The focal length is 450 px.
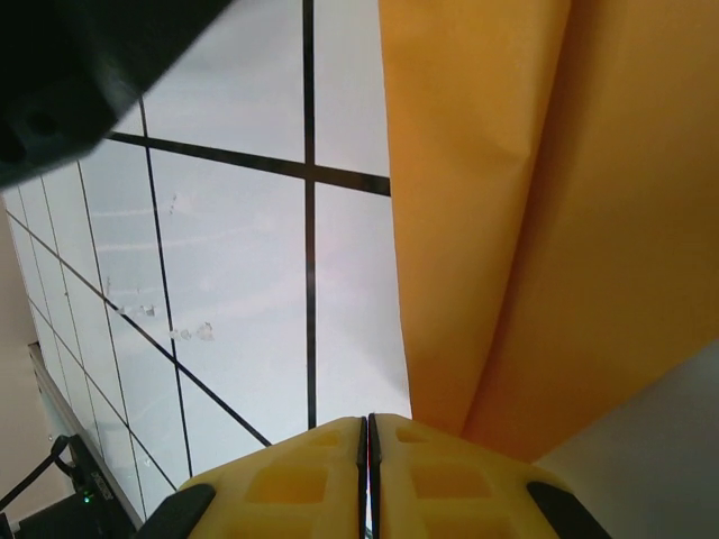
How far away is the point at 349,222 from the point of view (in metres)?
0.10

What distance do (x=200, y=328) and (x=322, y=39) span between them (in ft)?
0.41

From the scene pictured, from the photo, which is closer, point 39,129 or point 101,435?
point 39,129

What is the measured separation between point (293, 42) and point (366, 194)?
40mm

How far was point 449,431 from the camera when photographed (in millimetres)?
92

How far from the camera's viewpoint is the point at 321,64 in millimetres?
98

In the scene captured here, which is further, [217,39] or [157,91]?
[157,91]

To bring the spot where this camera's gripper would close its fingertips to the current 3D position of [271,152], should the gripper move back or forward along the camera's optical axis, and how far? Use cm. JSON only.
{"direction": "forward", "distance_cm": 2.5}

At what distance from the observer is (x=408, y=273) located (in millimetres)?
89

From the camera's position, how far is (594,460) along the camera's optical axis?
0.246 feet

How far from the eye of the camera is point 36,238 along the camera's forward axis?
392mm

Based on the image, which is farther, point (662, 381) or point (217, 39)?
point (217, 39)

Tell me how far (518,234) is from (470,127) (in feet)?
0.06

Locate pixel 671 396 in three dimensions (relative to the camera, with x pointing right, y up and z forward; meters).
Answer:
(0.046, -0.018, 0.064)

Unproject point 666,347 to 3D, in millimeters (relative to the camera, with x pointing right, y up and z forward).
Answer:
(44, -10, 63)

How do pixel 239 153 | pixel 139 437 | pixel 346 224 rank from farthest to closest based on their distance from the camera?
1. pixel 139 437
2. pixel 239 153
3. pixel 346 224

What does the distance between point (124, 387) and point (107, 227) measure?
0.12 metres

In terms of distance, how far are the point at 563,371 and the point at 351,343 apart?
5.4cm

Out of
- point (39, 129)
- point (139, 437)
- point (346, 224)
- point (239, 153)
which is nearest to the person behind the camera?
point (39, 129)

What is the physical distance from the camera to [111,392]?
32.2 centimetres

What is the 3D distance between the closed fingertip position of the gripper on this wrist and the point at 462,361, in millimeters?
26

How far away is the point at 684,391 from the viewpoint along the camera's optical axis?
2.49 inches

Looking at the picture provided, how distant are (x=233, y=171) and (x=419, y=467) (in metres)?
0.10

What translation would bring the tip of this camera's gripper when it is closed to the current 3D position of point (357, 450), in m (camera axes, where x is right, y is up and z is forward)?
(-0.002, 0.005, -0.019)

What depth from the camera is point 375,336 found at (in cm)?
10.7

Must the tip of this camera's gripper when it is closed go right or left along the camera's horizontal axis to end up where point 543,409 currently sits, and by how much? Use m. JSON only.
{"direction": "right", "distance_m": 0.030}

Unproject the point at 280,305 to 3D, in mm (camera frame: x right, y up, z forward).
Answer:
(-24, -10, 133)
